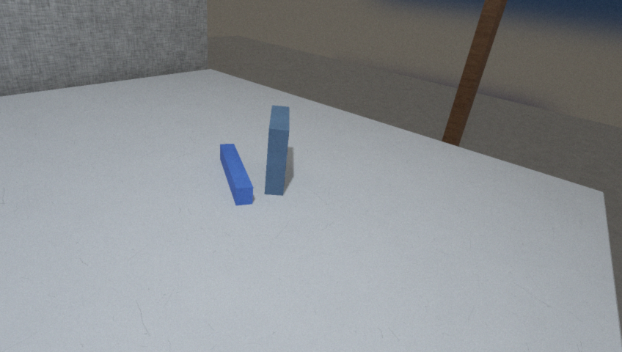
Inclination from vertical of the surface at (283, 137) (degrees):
0°
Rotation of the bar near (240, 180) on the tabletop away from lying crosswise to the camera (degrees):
69°
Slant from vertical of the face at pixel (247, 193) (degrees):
0°
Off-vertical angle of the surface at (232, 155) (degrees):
90°
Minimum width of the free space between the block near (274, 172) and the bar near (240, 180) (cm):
1.8 centimetres
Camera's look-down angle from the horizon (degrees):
28°
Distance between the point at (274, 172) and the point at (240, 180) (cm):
3.9 centimetres
